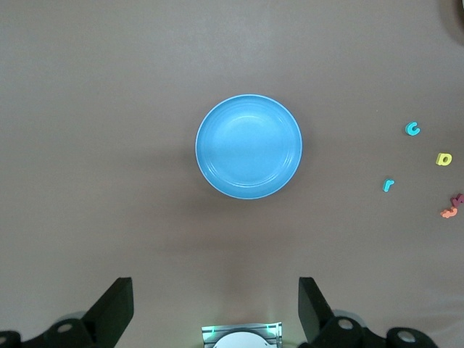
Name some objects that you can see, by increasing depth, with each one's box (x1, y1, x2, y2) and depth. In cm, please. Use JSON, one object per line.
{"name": "blue letter c", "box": [405, 122, 420, 136], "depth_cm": 53.5}
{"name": "blue plate", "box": [196, 94, 302, 199], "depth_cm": 54.0}
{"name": "yellow letter d", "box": [436, 153, 452, 166], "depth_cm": 55.5}

